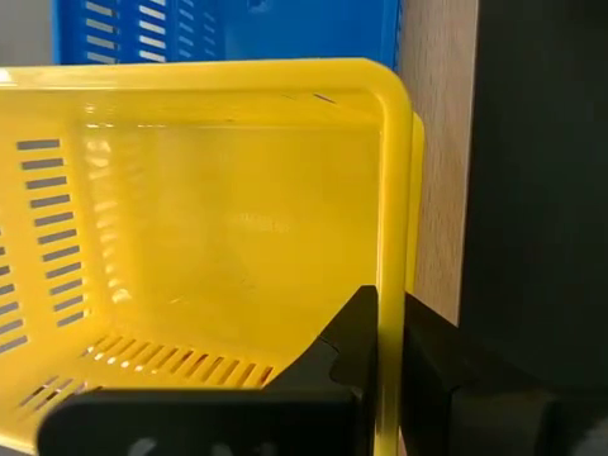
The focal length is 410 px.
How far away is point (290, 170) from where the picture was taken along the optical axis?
0.167 metres

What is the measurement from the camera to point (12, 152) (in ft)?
0.577

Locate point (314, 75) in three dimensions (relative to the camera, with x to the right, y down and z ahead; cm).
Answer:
(0.2, -2.7, 7.4)

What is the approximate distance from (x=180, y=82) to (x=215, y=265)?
0.112 meters

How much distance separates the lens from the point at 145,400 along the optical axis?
0.036 m

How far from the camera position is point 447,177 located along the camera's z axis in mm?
177

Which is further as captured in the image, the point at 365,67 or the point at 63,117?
the point at 63,117

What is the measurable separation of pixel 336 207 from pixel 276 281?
0.138 feet

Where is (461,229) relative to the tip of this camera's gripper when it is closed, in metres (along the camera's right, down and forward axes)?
(0.050, -0.019, 0.072)

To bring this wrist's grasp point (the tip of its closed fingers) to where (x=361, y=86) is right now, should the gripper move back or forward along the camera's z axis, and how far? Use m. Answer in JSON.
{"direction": "back", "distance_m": 0.036}

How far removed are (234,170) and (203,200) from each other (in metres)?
0.021

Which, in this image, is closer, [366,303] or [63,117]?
[366,303]

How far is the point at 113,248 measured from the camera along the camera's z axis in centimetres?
20.5

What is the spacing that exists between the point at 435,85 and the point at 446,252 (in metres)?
0.075

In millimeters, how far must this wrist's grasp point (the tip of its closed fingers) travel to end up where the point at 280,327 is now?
81

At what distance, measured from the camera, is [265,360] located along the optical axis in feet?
0.603

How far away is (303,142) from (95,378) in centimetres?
13.6

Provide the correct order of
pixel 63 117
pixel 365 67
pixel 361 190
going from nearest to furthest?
pixel 365 67 → pixel 361 190 → pixel 63 117

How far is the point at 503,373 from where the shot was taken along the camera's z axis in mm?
59

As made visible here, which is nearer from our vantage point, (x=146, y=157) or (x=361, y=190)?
(x=361, y=190)

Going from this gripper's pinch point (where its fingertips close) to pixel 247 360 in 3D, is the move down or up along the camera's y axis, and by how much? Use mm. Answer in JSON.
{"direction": "down", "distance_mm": 39}

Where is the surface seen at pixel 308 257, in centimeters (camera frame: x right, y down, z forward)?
(0.2, 1.2, 17.1)

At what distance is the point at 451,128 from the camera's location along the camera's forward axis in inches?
6.82

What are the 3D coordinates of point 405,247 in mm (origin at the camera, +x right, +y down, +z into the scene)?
(19, 4, 76)

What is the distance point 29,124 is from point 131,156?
1.52 inches

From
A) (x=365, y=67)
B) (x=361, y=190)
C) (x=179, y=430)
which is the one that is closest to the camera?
(x=179, y=430)

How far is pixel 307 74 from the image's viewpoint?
0.075 meters
